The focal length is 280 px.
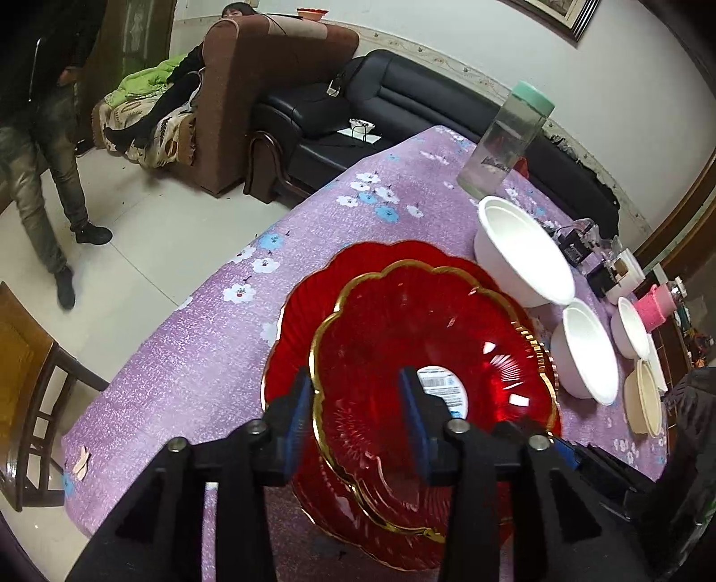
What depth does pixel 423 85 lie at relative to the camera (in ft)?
3.58

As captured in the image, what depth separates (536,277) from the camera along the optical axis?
29.4 cm

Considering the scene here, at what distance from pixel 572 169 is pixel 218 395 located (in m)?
1.75

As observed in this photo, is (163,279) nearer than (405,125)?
Yes

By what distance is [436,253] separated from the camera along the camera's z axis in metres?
0.19

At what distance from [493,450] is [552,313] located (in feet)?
1.02

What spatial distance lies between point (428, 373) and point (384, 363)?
0.108 feet

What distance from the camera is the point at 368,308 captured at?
15.5 centimetres

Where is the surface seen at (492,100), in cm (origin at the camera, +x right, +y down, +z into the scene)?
(78.3, -116.2, 113.2)

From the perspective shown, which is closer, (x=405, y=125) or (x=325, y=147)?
(x=325, y=147)

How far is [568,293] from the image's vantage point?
24.0 cm

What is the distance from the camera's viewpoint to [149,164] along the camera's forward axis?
1091mm

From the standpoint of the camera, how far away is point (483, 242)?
0.804 ft

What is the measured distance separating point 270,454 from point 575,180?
1743 mm

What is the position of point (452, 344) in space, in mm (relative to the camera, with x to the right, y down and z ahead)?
(67, 30, 184)

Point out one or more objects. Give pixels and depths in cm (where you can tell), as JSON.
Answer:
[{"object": "wooden chair", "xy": [27, 385]}, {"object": "green lid", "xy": [534, 98], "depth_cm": 23.6}, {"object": "beige bowl", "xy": [645, 399]}, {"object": "larger red plate", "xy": [304, 309], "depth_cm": 14.0}, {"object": "white barcode sticker", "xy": [448, 389], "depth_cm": 16.8}, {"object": "pink cup", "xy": [656, 307]}]

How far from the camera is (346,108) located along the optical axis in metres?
1.16

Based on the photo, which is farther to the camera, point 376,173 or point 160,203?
point 160,203
